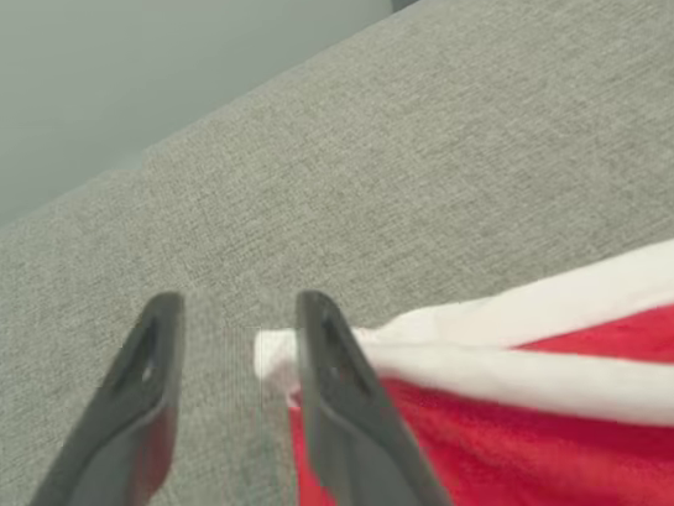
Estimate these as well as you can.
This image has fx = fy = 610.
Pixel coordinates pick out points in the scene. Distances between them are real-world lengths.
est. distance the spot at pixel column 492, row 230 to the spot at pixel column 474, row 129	4.2 cm
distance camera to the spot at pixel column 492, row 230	17.2 cm
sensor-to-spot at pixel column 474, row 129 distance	19.9 cm
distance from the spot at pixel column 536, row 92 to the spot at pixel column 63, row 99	40.5 cm
